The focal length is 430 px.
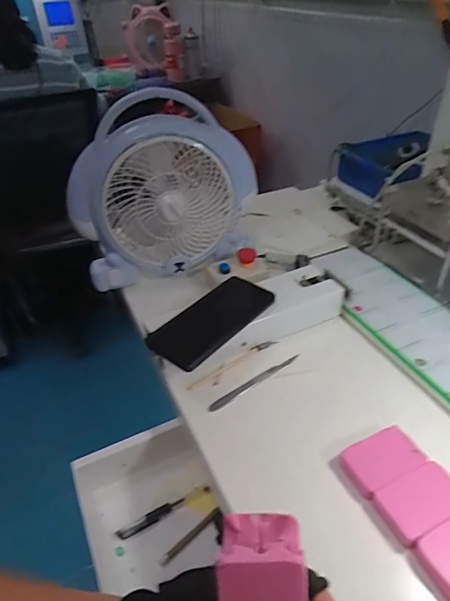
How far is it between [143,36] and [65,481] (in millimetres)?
1792

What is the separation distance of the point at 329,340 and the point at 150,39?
67.81 inches

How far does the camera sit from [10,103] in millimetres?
1141

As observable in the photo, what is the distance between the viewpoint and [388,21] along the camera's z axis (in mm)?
1188

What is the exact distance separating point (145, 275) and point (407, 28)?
1111mm

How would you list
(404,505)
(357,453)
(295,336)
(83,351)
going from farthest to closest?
(83,351) > (295,336) > (357,453) > (404,505)

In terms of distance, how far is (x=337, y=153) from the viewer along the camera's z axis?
0.951 meters

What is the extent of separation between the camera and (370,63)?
1271 mm

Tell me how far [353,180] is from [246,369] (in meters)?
0.628

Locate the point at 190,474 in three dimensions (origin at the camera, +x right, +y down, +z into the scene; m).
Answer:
(-0.042, 0.212, 0.519)

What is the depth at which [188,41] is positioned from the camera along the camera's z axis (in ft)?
5.642

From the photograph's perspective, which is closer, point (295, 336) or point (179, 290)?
point (295, 336)

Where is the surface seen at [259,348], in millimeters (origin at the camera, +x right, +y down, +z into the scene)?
(44, 61, 547)

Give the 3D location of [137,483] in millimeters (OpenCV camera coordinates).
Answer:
(-108, 224, 522)

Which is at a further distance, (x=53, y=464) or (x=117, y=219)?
(x=53, y=464)

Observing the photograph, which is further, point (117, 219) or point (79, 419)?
point (79, 419)

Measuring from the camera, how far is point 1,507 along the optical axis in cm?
160.6

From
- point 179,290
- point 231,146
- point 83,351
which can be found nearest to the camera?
point 231,146

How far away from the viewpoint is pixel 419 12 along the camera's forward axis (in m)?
1.173

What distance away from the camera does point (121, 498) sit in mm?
508

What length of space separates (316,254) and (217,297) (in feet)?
0.820

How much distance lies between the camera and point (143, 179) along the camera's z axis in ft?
1.887

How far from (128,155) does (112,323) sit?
42.87 inches
